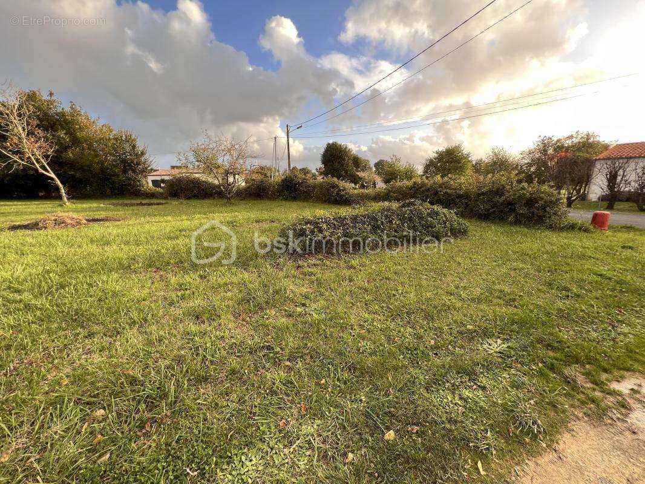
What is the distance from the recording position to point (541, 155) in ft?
60.5

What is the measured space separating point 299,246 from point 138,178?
2203cm

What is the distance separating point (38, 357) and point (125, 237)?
4.52 metres

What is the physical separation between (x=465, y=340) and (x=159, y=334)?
315 cm

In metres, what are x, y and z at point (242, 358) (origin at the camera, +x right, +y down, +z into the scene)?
(-0.74, 1.08, 2.13)

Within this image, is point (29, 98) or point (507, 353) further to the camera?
point (29, 98)

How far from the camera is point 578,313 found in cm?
281

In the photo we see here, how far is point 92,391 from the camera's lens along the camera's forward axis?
1.74m

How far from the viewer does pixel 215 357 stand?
212 centimetres

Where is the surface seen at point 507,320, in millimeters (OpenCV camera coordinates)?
(2158, 919, 2688)

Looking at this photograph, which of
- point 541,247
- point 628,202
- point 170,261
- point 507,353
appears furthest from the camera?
point 628,202

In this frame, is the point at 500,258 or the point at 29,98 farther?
the point at 29,98

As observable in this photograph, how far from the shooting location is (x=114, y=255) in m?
4.34

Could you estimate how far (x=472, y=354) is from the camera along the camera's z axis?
7.25 ft

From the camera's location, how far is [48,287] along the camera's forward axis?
311cm

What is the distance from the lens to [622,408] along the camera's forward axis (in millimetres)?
1699

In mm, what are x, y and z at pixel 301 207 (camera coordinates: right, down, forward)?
(-1179, -1910, 12680)

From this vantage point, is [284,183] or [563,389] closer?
[563,389]

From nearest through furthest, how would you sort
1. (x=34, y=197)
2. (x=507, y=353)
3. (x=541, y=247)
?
1. (x=507, y=353)
2. (x=541, y=247)
3. (x=34, y=197)

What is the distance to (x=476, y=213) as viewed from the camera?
8.91 meters

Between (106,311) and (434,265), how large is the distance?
195 inches

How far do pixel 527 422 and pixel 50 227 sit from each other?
10.9 meters

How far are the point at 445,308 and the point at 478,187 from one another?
810 centimetres
